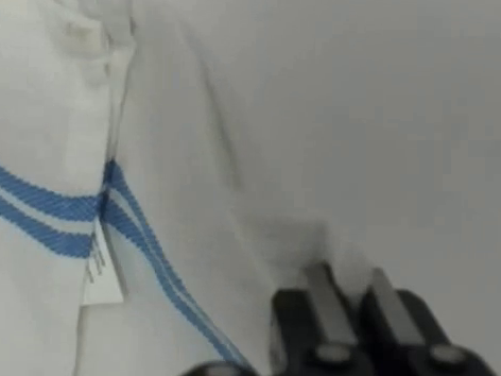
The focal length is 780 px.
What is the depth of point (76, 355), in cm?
30.3
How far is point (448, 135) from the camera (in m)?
0.25
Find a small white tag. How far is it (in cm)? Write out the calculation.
Pixel: (104, 293)
Edge pixels: (102, 228), (102, 304)
Size in pixels = 304 − 228 = 76 px
Physical size ≈ 3.0 cm
Depth = focal length × physical size ÷ size in pixels = 780 × 3.0 ÷ 76 = 30.8 cm
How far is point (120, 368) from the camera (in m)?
0.30
